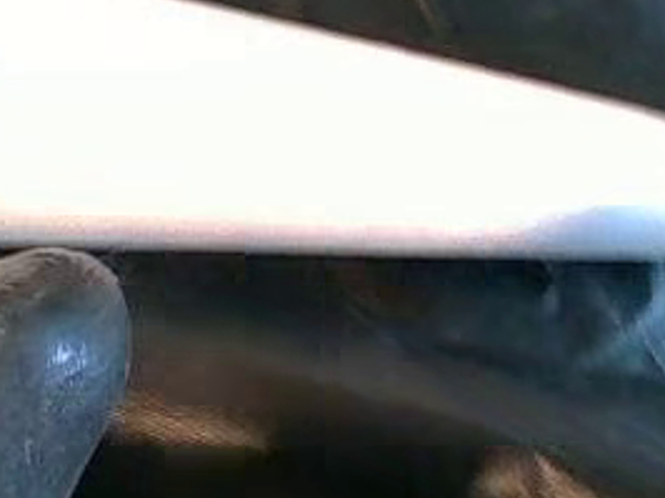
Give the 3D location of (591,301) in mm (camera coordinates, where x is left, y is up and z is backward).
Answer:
(-41, -8, -162)

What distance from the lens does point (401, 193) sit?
0.13m

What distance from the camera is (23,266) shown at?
0.09 metres

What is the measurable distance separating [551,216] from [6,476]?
9.6 centimetres

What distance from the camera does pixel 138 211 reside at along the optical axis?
0.391 ft

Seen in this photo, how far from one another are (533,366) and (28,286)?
0.09m

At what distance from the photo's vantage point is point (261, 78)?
123mm

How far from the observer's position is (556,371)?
0.498 feet

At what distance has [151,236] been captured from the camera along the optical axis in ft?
0.40

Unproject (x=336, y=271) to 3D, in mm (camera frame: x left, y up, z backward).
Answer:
(-1, -3, -145)

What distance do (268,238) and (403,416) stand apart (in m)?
0.03

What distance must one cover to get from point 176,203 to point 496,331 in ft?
0.18

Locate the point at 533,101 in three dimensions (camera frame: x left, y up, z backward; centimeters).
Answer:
(-2.9, 2.1, -14.6)

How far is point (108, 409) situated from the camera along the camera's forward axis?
10.0cm

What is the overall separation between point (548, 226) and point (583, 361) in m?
0.02

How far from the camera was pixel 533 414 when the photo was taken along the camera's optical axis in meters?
0.14

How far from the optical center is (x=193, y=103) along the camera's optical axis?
11.8cm

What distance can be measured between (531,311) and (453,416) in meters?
0.03
